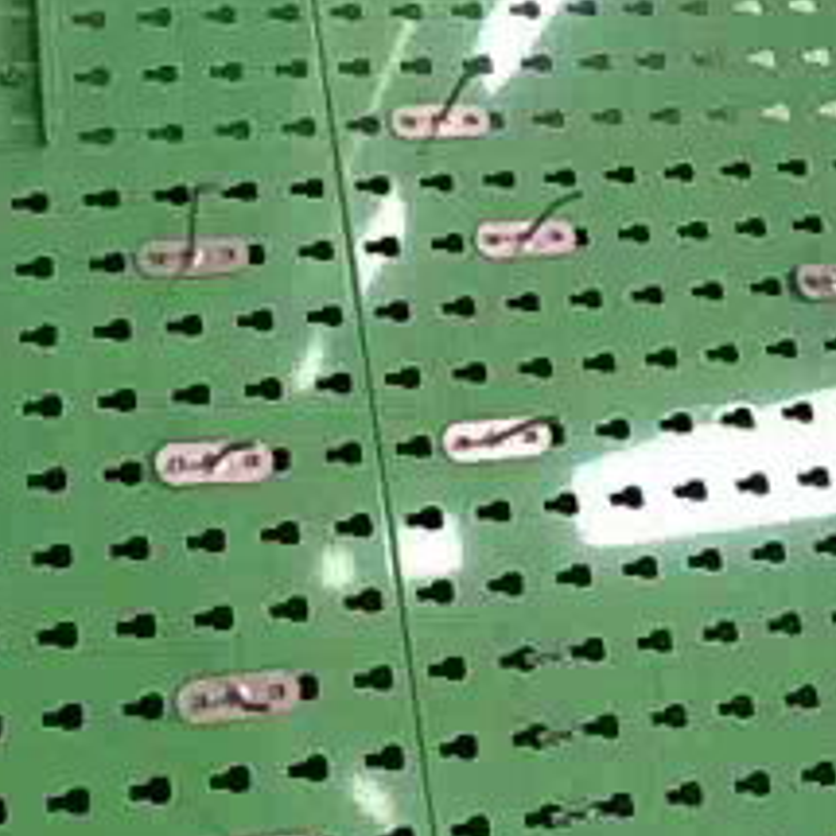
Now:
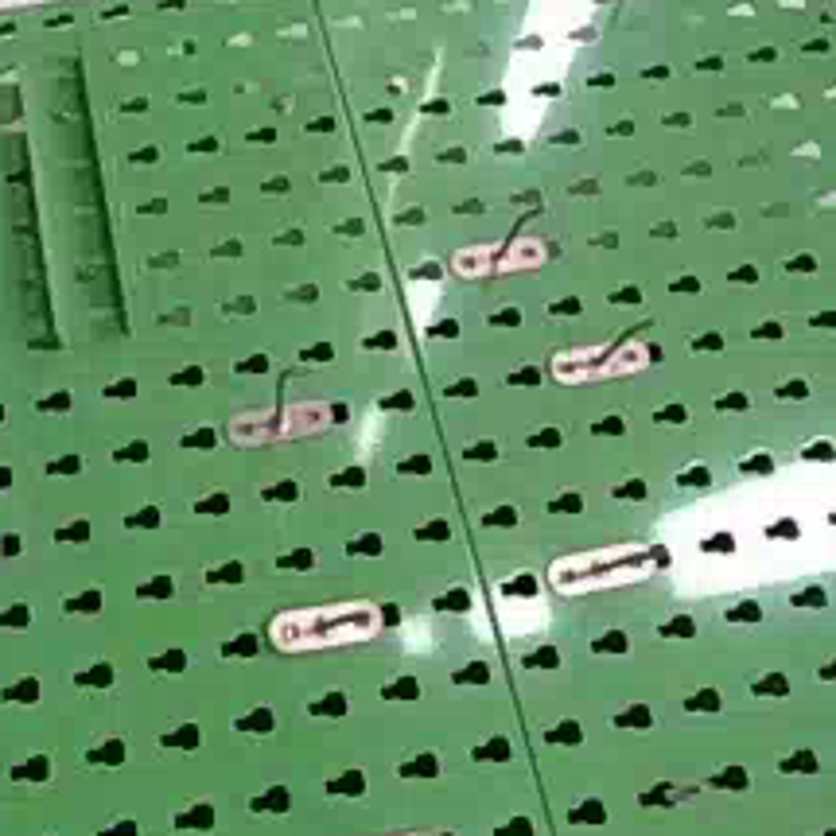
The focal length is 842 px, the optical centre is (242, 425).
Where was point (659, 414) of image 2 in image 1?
[575, 297]
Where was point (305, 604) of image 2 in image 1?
[195, 439]
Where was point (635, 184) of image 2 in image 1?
[588, 67]
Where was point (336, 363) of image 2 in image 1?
[259, 204]
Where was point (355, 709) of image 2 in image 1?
[233, 550]
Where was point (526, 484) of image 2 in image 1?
[435, 348]
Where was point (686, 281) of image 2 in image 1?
[623, 171]
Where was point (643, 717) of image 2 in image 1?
[516, 587]
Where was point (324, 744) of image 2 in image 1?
[198, 578]
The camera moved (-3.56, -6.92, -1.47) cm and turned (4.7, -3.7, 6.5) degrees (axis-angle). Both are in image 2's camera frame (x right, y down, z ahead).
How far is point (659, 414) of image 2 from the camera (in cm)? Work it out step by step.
Match in image 1: (575, 297)
Lens distortion: small
Corrected for the turn = (575, 297) rotated by (-4.7, 3.7, -6.5) degrees = (622, 324)
Shift in y = 324 - 414 = -90 px
Pixels from centre = 324 - 425 = -101 px
Depth = (focal length · move down - pixels from centre · move ahead) / shift = (842 · (-6.92) - (-101) · (-1.47)) / (-90) = (-5826.64 - 148.47) / (-90) = -5975.11 / (-90) = 66.4 cm
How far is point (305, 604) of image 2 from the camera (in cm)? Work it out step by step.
Match in image 1: (195, 439)
Lens distortion: small
Corrected for the turn = (195, 439) rotated by (-4.7, 3.7, -6.5) degrees = (255, 510)
Shift in y = 510 - 604 = -94 px
Pixels from centre = 510 - 425 = 85 px
Depth = (focal length · move down - pixels from centre · move ahead) / shift = (842 · (-6.92) - 85 · (-1.47)) / (-94) = (-5826.64 - (-124.95)) / (-94) = -5701.69 / (-94) = 60.7 cm
